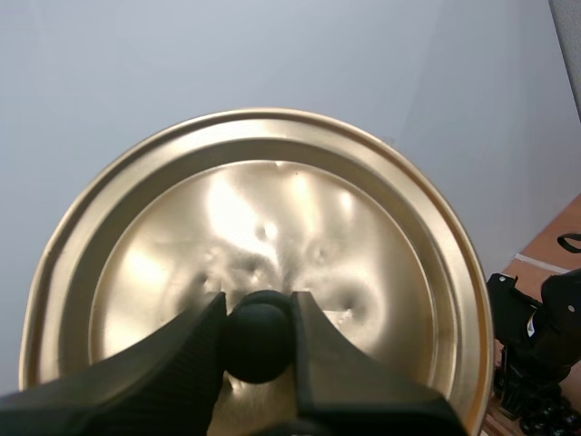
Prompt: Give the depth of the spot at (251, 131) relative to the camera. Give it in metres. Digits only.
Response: 0.137

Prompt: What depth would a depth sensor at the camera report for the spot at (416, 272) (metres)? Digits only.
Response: 0.139

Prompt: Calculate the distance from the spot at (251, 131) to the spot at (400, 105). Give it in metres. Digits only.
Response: 0.430

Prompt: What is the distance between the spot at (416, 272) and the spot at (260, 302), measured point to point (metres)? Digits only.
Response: 0.064

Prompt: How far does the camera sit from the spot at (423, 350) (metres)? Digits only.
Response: 0.136

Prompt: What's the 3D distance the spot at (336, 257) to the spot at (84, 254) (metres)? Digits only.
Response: 0.095

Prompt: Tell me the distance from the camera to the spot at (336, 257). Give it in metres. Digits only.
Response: 0.141

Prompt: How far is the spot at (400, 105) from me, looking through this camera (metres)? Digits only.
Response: 0.512

